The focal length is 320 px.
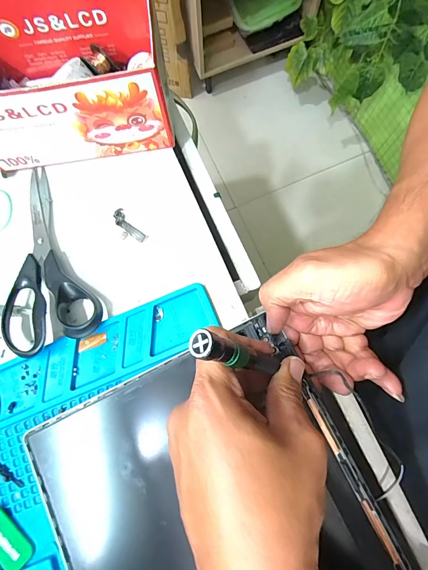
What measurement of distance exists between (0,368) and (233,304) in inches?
8.26

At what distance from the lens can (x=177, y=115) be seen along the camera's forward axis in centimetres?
32.7

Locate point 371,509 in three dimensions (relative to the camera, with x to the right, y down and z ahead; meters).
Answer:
(0.118, 0.168, 0.239)

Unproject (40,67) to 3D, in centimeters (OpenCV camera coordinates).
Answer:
(-16.9, -21.2, 30.4)

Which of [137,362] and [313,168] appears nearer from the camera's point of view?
[137,362]

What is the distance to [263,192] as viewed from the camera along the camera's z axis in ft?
3.547

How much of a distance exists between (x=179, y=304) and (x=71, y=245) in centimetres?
11.8

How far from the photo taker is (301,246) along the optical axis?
1.031m

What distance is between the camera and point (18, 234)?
296 mm

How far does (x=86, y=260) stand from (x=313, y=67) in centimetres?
106.9

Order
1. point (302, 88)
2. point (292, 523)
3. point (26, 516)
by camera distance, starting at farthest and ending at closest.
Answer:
point (302, 88) > point (26, 516) > point (292, 523)

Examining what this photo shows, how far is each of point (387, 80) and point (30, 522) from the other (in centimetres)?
122.2

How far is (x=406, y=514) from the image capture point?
0.264 m

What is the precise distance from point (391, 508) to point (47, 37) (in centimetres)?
50.2

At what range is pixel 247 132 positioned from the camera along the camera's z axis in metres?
1.137

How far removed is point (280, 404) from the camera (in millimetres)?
196

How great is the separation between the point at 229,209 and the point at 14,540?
0.968 meters

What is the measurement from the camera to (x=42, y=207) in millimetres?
297

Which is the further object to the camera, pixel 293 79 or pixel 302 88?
pixel 302 88

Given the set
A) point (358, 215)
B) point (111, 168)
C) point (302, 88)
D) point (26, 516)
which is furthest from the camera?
point (302, 88)

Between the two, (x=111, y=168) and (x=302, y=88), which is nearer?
(x=111, y=168)

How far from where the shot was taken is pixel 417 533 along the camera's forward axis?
261 mm

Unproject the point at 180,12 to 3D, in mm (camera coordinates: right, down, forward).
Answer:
(-97, -800, 916)
